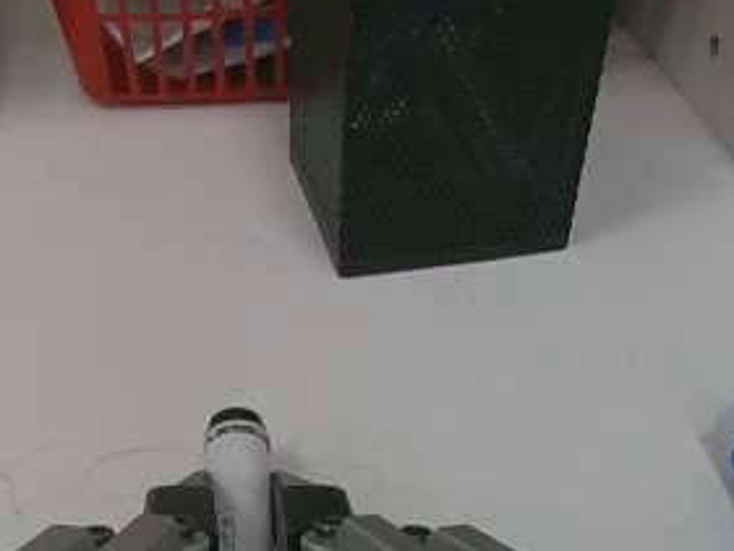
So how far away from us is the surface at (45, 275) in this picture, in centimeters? 30.4 centimeters
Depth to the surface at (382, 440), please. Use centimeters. 25.9 centimeters
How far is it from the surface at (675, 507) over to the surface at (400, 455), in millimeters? 62 millimeters
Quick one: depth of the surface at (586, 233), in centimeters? 33.1 centimeters
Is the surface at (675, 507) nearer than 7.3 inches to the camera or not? no
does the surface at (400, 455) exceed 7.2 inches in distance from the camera yes
